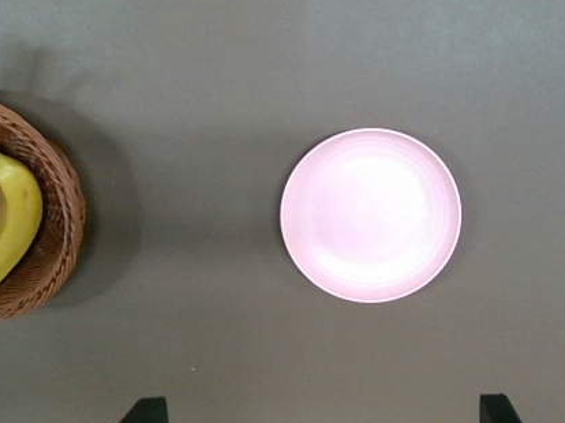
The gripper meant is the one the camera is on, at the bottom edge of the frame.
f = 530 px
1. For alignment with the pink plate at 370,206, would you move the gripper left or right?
right
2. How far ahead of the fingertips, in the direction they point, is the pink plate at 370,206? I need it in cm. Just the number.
42
